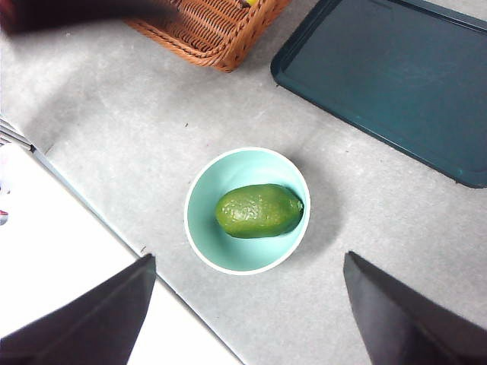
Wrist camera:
[request] Report the distance the bowl at (209, 190) lies ahead of the fingertips along the gripper's heading.
[reply] 0.223m.
[request] Which way is the bowl at (209, 190), left or right of the gripper jaws?
[reply] Left.
